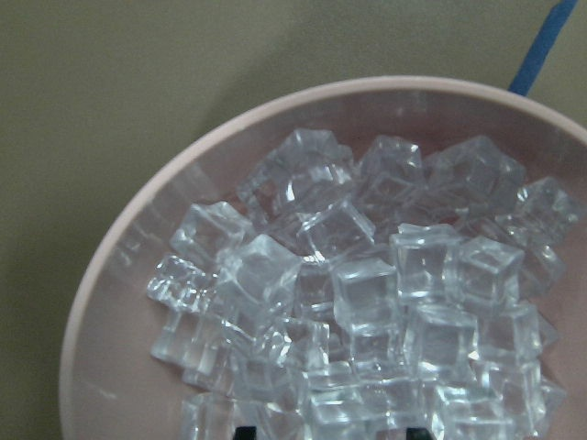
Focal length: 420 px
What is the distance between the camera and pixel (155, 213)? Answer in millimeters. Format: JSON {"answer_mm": 129}
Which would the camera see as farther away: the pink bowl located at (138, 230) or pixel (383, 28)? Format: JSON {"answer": "pixel (383, 28)"}
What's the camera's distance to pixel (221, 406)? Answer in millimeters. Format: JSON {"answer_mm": 186}
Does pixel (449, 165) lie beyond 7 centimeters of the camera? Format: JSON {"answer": true}
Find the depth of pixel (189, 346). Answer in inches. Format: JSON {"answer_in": 6.9}
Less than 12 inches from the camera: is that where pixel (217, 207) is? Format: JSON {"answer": true}
